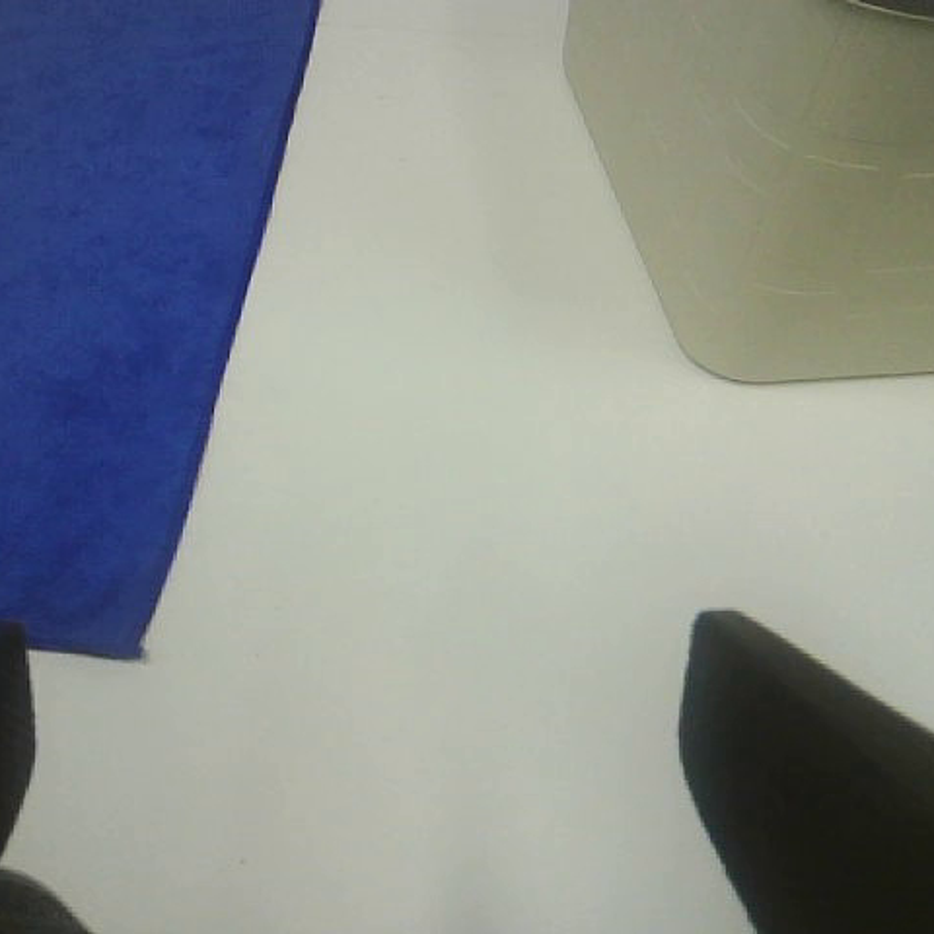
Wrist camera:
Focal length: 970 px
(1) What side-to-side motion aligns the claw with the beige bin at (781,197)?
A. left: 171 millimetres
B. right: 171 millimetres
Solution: B.
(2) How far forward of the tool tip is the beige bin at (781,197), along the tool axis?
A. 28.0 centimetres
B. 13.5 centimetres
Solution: A.
